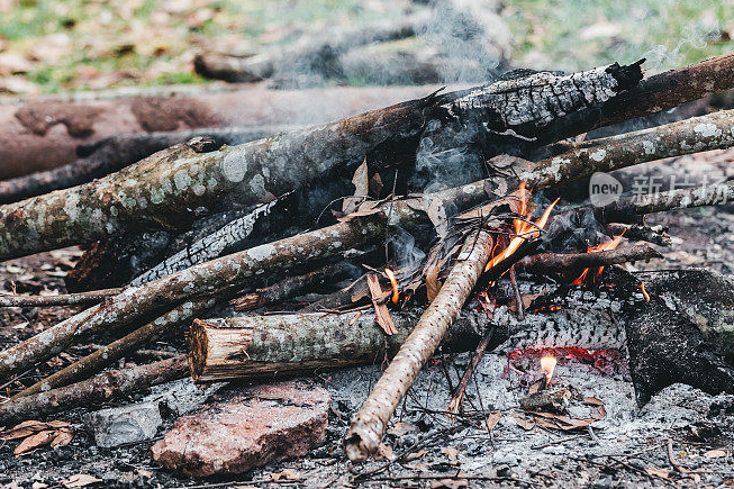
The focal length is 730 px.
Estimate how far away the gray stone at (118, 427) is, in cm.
262.1
